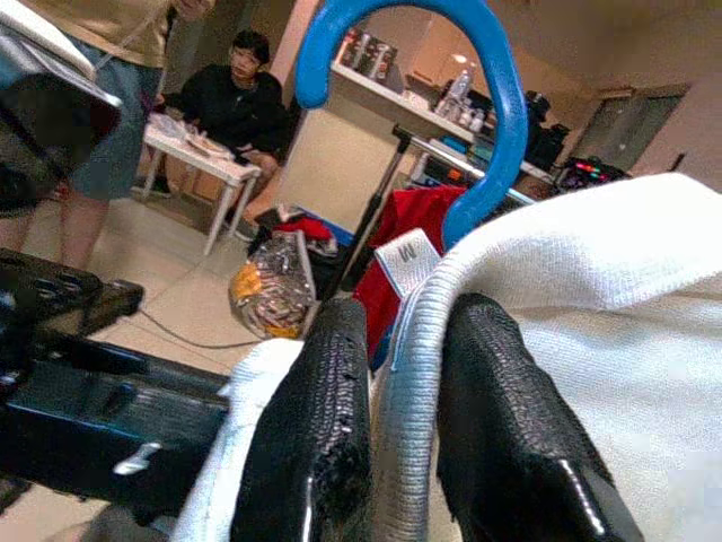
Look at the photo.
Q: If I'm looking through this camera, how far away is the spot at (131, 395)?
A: roughly 113 millimetres
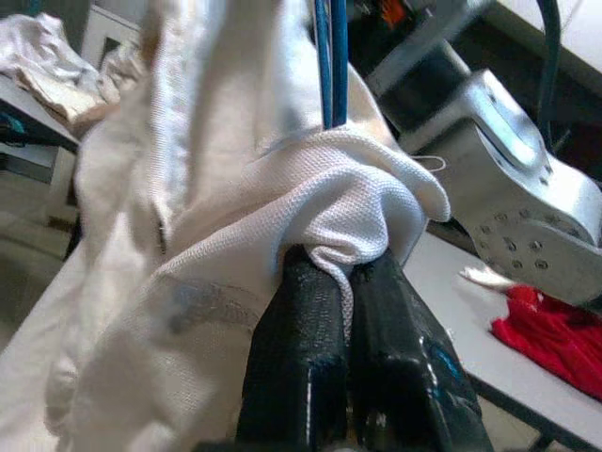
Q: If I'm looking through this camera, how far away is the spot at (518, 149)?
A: roughly 169 millimetres
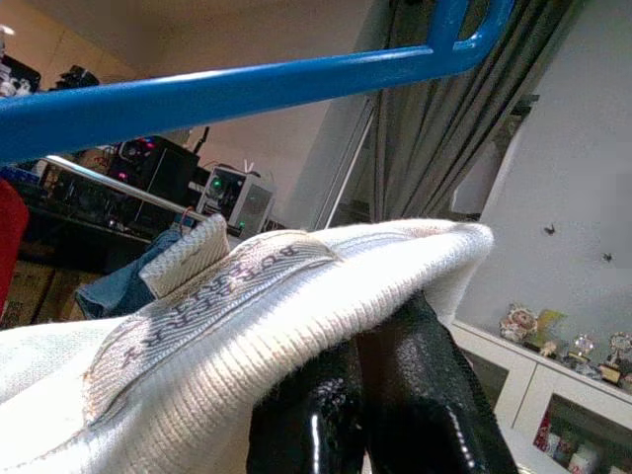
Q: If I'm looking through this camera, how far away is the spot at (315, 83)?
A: roughly 105 millimetres
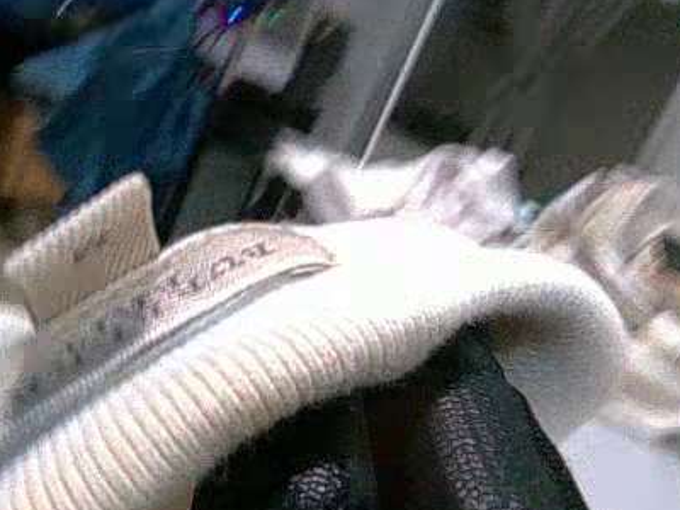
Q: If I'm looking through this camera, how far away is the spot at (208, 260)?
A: roughly 76 millimetres
